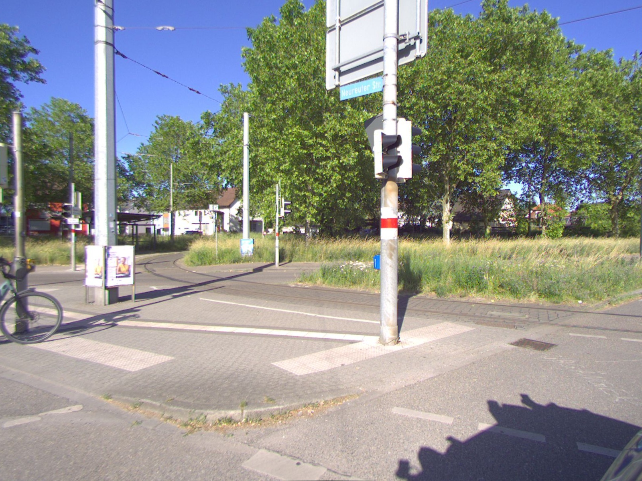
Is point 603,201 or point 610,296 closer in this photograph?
point 610,296

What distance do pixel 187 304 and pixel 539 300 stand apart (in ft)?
25.6

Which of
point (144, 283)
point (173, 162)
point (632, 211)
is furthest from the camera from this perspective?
point (173, 162)

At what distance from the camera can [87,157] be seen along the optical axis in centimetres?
4878

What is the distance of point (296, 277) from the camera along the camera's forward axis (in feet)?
41.7

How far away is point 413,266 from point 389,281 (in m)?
0.79

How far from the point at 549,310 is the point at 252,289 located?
722 cm

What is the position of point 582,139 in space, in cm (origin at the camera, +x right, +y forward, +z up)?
(2308, 3450, 858)

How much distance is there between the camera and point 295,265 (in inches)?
695

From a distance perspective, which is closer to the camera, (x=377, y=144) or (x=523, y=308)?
(x=377, y=144)

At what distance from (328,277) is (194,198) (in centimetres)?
4604

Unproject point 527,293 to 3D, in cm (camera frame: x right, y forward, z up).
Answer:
(487, 929, -119)

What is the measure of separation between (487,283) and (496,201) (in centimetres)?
3544

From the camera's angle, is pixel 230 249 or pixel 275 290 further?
pixel 230 249

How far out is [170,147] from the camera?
51.3 meters

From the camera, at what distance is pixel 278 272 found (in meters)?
15.9

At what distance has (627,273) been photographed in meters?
9.64

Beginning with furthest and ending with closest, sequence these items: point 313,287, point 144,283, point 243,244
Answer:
point 243,244, point 144,283, point 313,287

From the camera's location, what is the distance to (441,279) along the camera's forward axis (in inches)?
403

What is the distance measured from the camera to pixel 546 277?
9657 millimetres

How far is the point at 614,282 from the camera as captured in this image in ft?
31.3

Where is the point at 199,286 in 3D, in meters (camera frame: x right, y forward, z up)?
(-3.51, 11.60, -1.28)

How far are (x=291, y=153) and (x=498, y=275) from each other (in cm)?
1598
